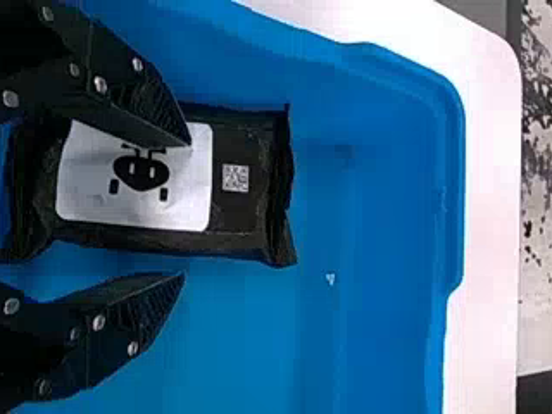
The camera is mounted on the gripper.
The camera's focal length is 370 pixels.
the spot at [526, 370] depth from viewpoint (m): 1.52
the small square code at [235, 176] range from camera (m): 0.20
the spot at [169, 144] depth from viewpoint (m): 0.19
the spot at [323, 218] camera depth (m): 0.25
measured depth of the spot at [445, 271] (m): 0.20
